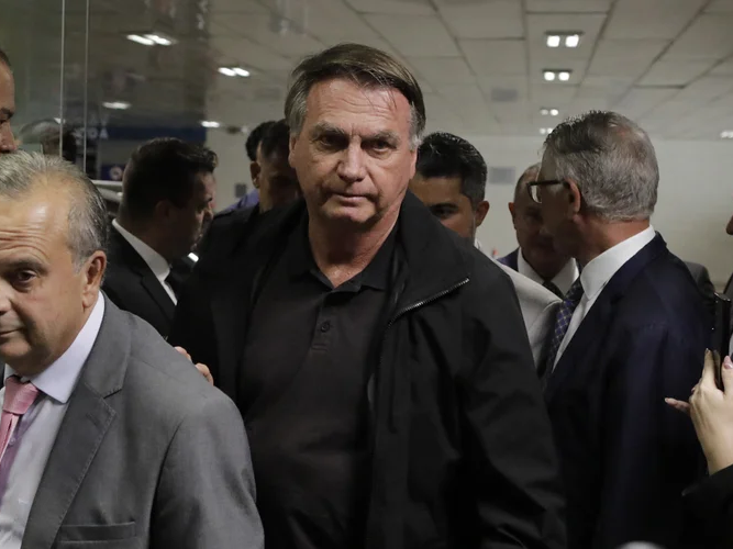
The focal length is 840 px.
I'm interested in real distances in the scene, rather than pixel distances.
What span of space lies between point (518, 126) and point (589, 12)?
5.88 metres

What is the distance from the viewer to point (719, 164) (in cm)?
1133

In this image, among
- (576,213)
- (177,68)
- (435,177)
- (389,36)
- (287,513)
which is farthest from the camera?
(177,68)

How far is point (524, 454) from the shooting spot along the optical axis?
4.78ft

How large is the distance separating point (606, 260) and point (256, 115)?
1015cm

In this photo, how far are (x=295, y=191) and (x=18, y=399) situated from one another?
1548mm

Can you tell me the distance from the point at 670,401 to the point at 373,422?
644 millimetres

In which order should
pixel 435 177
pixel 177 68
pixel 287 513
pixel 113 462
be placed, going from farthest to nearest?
pixel 177 68, pixel 435 177, pixel 287 513, pixel 113 462

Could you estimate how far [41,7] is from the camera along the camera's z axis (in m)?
3.60

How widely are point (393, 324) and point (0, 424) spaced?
0.68m

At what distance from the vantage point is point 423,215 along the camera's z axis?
5.34 ft

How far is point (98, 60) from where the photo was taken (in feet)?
26.4

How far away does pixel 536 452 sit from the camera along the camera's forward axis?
1.47 meters

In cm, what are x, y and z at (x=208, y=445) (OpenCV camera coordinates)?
(-24, 26, 126)

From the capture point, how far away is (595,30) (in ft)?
20.1

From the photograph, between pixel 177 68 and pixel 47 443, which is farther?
pixel 177 68

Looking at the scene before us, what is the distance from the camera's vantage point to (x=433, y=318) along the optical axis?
147 cm

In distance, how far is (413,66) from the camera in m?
7.85

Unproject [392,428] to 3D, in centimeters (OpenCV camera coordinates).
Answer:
(5, 27, 145)

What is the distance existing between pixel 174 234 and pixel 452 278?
6.24ft

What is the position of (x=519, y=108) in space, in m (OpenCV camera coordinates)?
(1.83, -1.99, 10.04)

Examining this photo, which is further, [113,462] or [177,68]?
[177,68]

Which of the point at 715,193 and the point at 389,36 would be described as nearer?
the point at 389,36
